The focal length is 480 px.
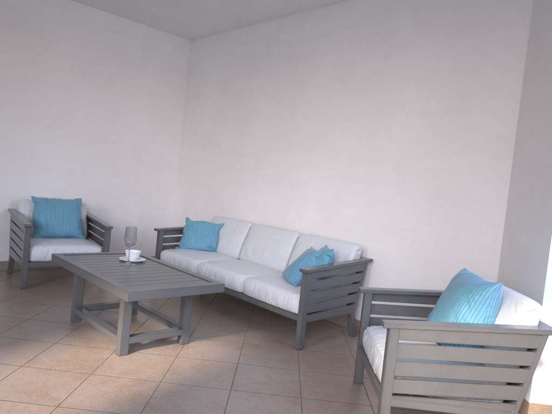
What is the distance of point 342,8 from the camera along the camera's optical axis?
14.3 feet

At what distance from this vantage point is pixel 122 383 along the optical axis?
8.70ft

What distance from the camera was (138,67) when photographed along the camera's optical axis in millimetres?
5696

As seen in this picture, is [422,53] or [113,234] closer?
[422,53]

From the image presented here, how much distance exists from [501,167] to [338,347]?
1750mm

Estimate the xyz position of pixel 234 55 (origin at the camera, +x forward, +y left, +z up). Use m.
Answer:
(5.49, 0.48, 1.74)

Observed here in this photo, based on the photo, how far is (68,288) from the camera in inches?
178

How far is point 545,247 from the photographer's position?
2.72 metres

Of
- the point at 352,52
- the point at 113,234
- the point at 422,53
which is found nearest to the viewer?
the point at 422,53

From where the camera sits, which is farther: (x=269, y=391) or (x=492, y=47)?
(x=492, y=47)

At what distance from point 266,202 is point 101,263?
1945 mm

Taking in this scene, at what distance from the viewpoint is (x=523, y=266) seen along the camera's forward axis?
116 inches

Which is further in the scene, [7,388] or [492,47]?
[492,47]

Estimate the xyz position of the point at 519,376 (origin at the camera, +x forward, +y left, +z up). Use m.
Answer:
(2.23, -1.14, -0.79)

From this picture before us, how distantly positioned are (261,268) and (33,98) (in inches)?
117

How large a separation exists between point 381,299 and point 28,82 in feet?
13.7

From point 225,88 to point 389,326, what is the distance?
4043 mm

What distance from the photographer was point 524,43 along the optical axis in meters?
3.22

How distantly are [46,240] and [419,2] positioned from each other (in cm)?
395

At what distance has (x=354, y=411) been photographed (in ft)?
8.56

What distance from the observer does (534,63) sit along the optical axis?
3083 mm

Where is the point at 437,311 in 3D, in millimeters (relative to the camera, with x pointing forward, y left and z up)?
(2642, -895, -576)

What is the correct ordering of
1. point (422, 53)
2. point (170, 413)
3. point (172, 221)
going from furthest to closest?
point (172, 221) → point (422, 53) → point (170, 413)
